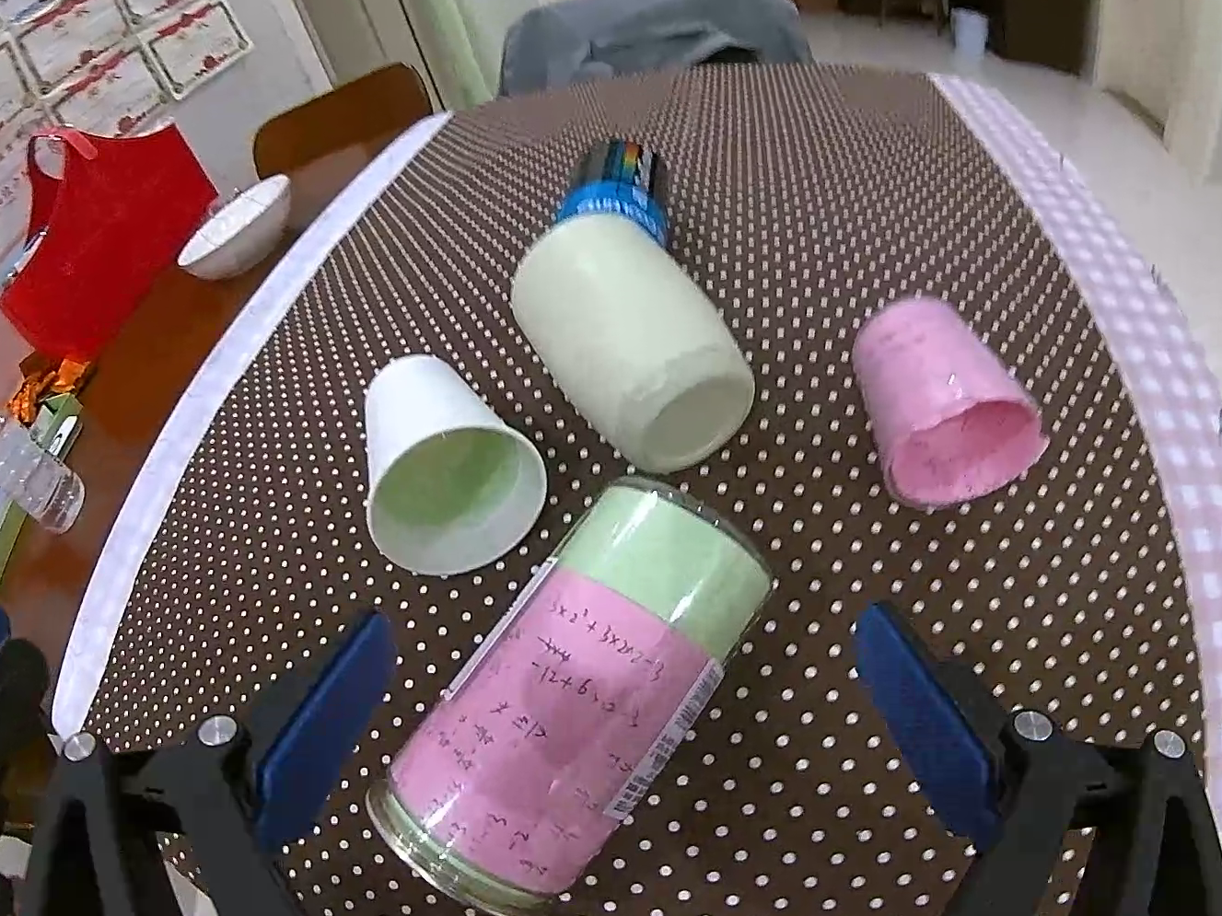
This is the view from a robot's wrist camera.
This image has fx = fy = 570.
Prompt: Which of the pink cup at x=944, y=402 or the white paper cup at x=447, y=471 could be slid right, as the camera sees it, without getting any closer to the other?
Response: The pink cup

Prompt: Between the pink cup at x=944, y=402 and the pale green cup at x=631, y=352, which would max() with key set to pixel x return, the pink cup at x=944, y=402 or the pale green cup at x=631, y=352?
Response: The pink cup

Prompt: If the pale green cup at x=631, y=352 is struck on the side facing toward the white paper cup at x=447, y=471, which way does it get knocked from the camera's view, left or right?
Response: Right

